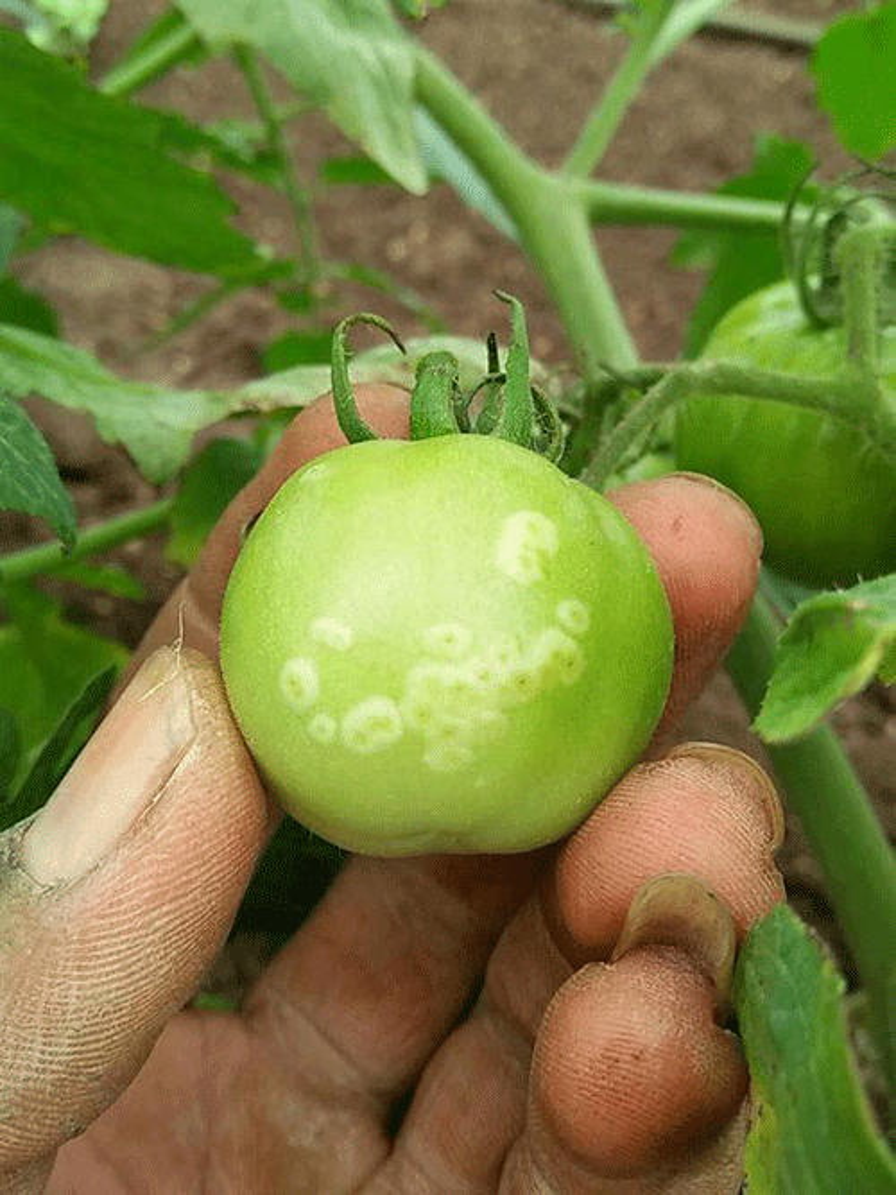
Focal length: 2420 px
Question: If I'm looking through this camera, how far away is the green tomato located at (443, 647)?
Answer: 0.202 m

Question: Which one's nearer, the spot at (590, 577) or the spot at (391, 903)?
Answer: the spot at (590, 577)

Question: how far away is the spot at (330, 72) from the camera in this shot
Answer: 0.262 m

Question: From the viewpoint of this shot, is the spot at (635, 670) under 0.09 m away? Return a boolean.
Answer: false

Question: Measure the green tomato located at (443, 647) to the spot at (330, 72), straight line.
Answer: 0.087 m

